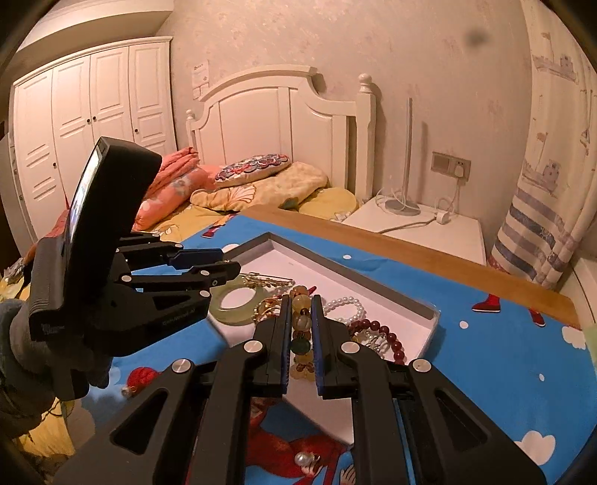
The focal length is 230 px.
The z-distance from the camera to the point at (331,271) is 31.2 cm.
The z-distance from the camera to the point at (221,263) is 19.1 cm.
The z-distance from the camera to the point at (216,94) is 127.0 cm.
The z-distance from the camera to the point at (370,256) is 34.8 cm.
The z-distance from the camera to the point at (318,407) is 16.9 cm.
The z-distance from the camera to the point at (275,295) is 28.8 cm.
